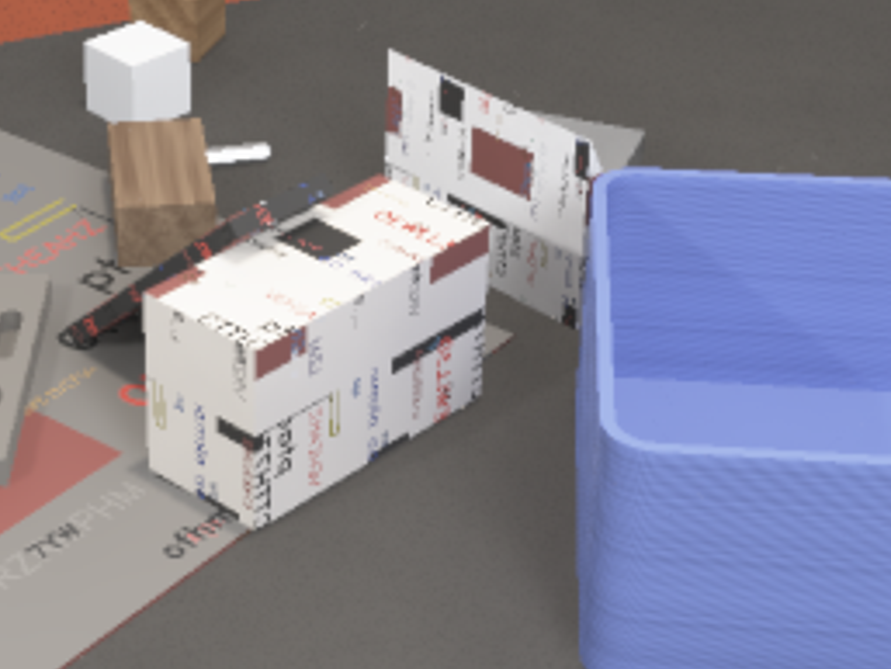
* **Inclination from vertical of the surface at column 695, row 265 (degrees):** 0
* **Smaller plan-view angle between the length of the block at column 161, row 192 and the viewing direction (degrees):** 11
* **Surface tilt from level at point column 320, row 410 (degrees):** 90
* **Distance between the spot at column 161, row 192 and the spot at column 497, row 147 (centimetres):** 12.6
